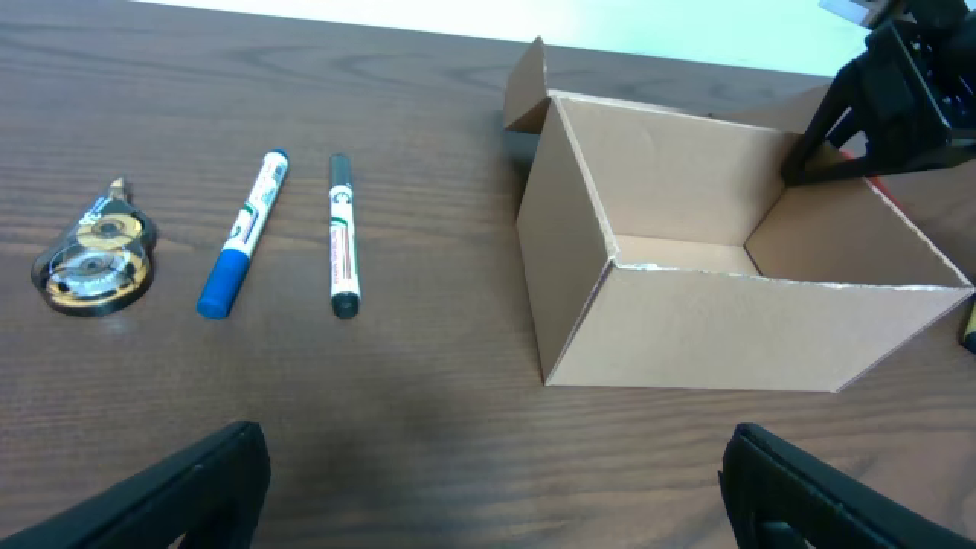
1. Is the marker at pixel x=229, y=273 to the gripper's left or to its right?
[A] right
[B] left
B
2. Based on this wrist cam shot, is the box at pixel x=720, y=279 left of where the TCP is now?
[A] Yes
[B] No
B
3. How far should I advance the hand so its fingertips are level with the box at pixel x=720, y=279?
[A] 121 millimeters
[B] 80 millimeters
A
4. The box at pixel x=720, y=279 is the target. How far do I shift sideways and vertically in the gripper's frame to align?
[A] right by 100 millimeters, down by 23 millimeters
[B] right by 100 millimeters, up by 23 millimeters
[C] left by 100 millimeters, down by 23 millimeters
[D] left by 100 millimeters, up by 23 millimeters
A
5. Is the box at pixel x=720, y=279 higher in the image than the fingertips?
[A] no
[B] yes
B
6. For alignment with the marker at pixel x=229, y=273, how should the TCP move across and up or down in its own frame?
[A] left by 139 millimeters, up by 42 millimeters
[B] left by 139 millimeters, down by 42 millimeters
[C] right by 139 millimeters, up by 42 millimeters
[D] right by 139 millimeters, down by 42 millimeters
B
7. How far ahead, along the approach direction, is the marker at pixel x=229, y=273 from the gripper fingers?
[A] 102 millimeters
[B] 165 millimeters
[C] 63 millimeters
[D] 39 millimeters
B
